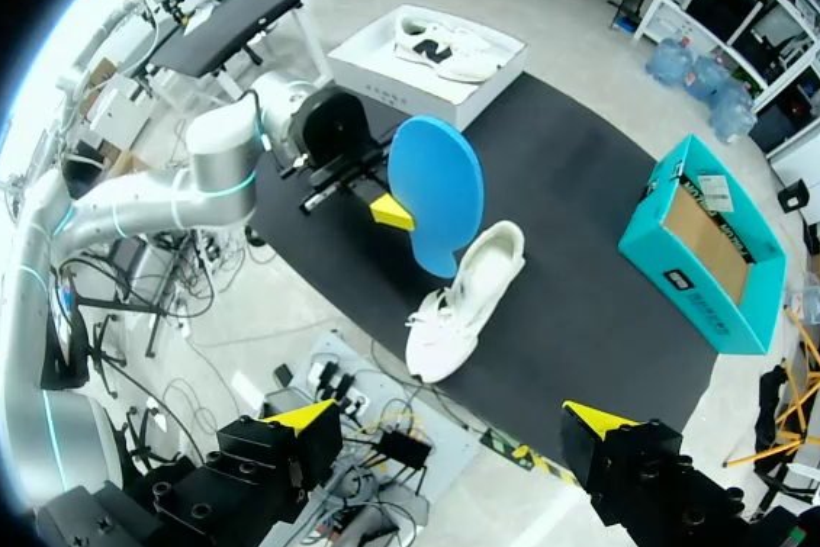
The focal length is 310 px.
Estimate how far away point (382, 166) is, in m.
0.29
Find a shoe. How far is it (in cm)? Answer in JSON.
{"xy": [447, 322], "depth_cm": 45.3}
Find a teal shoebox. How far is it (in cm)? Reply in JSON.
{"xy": [697, 238], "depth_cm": 55.2}
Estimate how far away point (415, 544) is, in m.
1.16
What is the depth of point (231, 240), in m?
1.32
